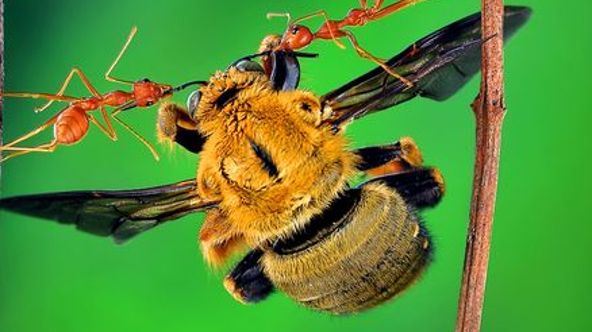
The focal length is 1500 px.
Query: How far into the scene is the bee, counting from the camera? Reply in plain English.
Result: As far as I can tell, the bee is 0.105m from the camera.
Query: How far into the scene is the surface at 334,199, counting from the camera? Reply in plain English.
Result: As far as I can tell, the surface at 334,199 is 0.106m from the camera.
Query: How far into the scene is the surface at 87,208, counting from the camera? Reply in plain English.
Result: As far as I can tell, the surface at 87,208 is 0.109m from the camera.
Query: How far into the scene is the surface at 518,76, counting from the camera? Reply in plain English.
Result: As far as I can tell, the surface at 518,76 is 0.127m from the camera.
